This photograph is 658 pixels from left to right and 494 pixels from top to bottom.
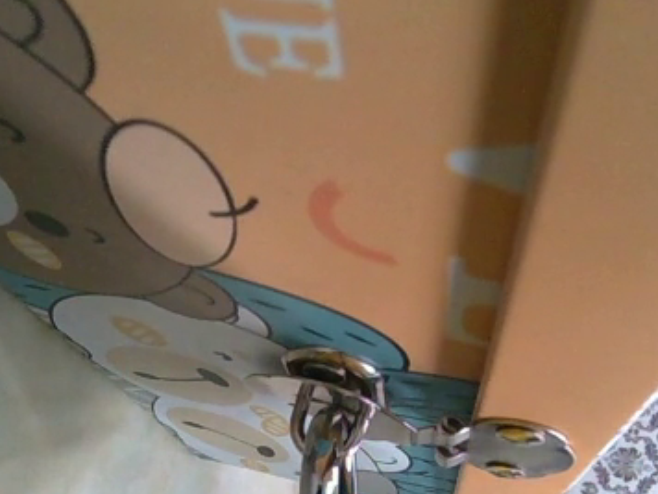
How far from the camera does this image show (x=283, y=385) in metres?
0.090

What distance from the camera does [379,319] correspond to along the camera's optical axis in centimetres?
6.6

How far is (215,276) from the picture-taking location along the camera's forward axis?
0.223ft

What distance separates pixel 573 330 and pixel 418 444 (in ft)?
0.146

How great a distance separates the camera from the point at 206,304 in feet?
0.243

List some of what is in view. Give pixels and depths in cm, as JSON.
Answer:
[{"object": "shackle", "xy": [324, 474], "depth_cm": 7.7}]

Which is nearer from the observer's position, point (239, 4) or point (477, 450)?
point (239, 4)

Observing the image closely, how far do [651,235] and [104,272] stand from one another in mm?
51

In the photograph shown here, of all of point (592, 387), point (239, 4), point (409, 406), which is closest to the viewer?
point (239, 4)

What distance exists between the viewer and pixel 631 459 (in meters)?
0.639

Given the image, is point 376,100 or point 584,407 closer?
point 376,100

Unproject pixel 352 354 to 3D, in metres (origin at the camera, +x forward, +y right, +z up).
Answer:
(0.075, 0.002, -0.011)

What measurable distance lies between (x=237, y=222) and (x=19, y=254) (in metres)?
0.030

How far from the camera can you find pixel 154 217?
0.199ft

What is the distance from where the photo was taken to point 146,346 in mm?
90

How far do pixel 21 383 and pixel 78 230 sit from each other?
0.041m

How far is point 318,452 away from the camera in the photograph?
7.8 centimetres

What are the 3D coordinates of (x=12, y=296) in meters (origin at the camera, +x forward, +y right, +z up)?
(0.091, -0.040, -0.006)
